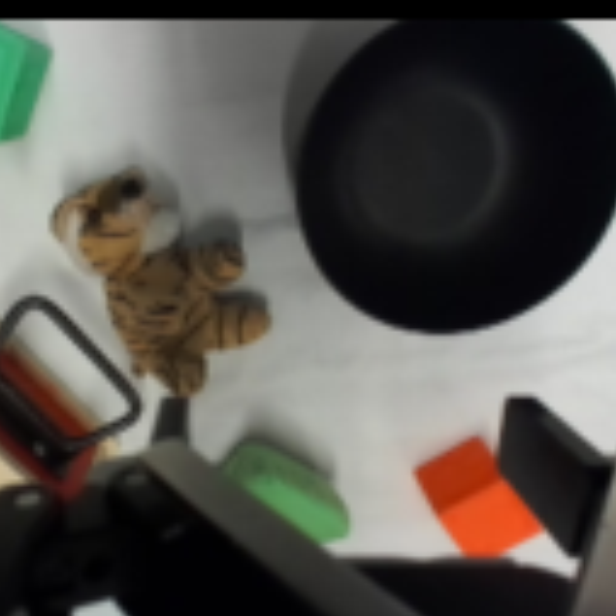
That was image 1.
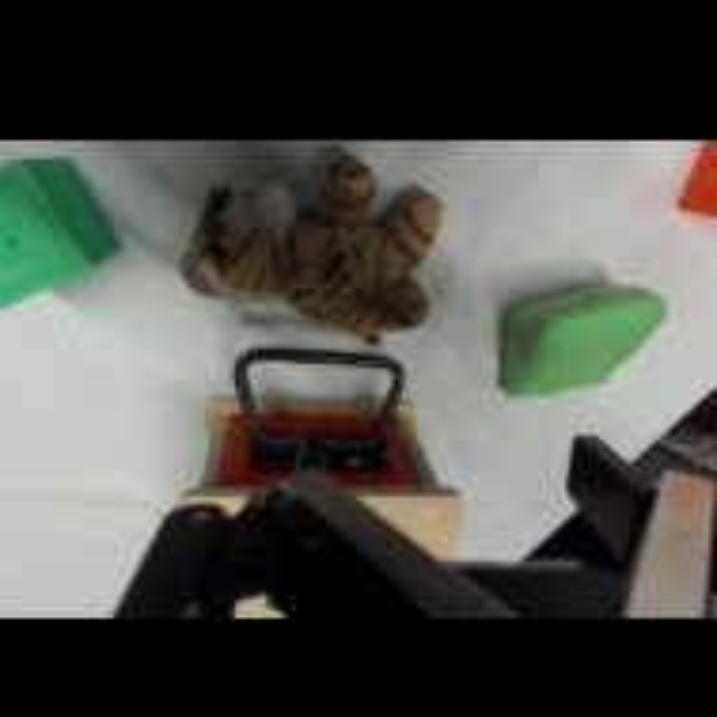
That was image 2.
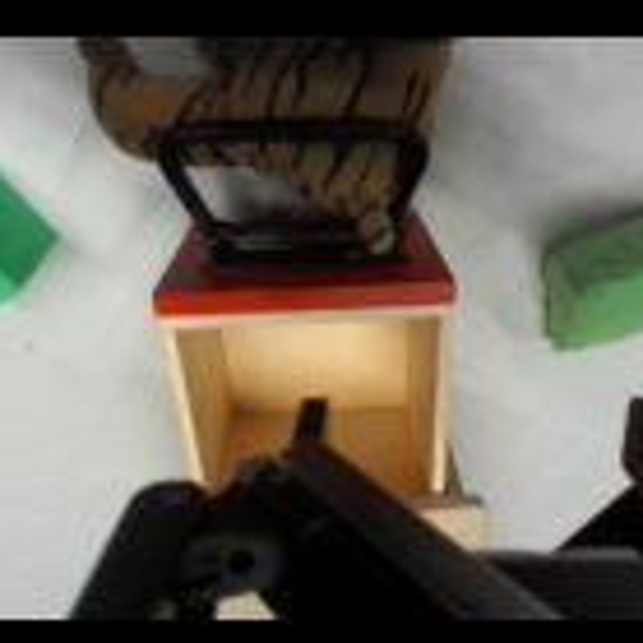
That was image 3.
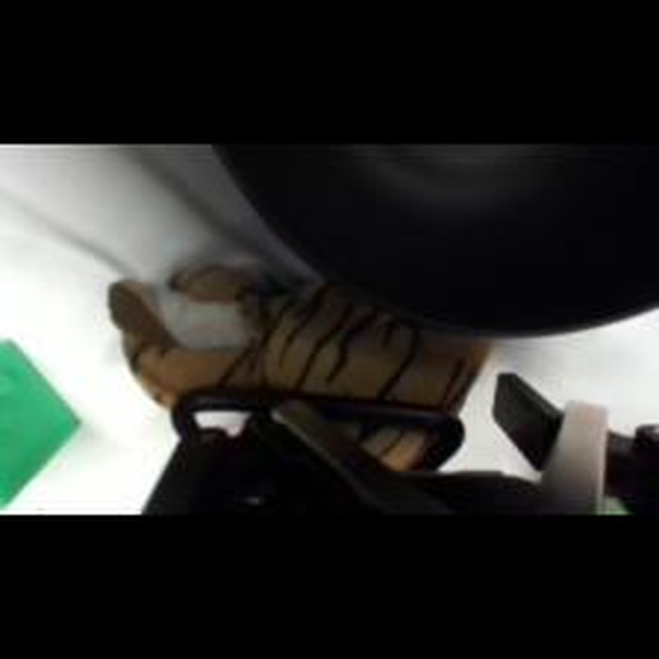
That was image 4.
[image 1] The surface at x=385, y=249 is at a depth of thirty-nine centimetres.
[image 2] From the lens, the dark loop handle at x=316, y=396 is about thirty-four centimetres away.
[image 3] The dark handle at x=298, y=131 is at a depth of twenty-one centimetres.
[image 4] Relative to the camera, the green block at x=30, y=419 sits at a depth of seventeen centimetres.
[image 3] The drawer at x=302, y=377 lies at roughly thirty-three centimetres from the camera.
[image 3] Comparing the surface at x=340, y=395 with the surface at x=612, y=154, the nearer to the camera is the surface at x=612, y=154.
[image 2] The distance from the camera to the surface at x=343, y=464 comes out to twenty-nine centimetres.
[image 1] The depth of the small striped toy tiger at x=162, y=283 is thirty-three centimetres.
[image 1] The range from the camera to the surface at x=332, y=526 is forty centimetres.
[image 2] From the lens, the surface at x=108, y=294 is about thirty centimetres away.
